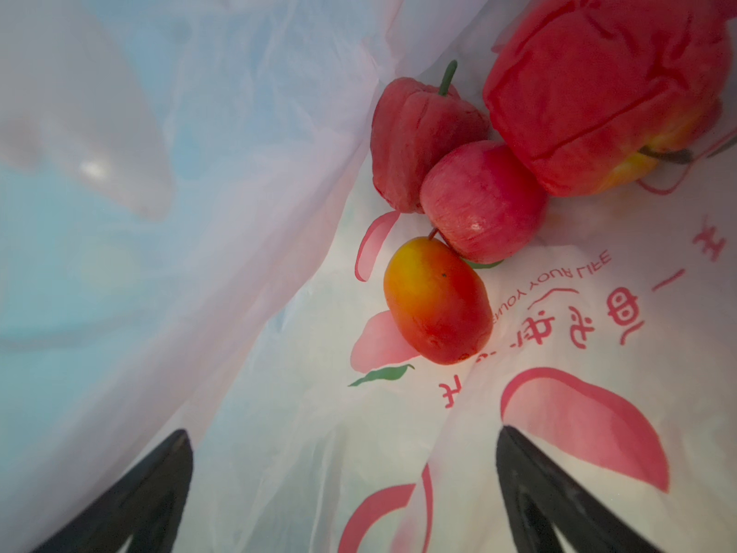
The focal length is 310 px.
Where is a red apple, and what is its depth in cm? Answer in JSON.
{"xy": [483, 201], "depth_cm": 14.2}
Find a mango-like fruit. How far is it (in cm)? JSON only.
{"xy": [437, 298], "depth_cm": 15.8}
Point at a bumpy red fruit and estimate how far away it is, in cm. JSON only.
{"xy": [420, 143], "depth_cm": 17.6}
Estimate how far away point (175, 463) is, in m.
0.09
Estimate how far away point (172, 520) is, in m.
0.09
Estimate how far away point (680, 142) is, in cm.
10.6
